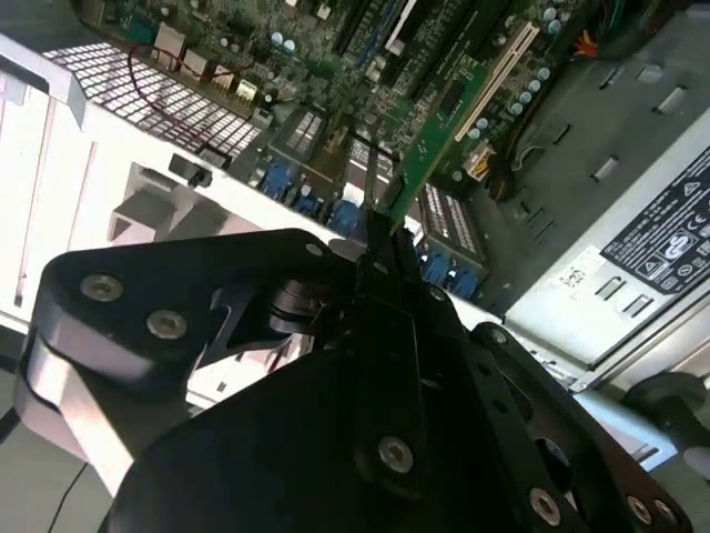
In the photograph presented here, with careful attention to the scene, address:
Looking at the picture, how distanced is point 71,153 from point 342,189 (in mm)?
280

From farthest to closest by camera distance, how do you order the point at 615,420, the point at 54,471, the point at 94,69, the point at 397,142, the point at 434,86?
the point at 54,471 > the point at 615,420 > the point at 397,142 > the point at 434,86 > the point at 94,69

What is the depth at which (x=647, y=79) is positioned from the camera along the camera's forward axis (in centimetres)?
22.0

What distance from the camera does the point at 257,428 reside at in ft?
0.22

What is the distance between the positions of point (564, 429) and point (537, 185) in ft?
0.66

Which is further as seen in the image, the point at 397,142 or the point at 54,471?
the point at 54,471

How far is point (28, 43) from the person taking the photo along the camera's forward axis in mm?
222

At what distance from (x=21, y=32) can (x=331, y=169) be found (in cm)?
17.0

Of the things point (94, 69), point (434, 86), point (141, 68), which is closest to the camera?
point (94, 69)

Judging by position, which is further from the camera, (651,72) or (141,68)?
(141,68)

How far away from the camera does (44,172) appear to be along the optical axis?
39.0 centimetres

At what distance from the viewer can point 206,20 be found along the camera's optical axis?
0.979 ft

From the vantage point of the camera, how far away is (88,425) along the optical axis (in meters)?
0.07

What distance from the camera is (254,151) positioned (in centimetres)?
26.8

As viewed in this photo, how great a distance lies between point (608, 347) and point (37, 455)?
6.639 ft

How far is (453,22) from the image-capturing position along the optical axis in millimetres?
291

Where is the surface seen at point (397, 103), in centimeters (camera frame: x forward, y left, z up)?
(32.3, -3.3, 11.7)

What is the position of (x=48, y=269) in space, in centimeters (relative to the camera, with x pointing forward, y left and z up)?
(7.3, 5.1, -0.1)

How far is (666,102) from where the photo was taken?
19.9cm

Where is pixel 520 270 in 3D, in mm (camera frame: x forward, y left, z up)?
(240, -92, -4)

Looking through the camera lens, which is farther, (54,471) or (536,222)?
(54,471)

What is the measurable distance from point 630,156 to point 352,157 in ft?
0.53

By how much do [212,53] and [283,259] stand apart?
9.97 inches
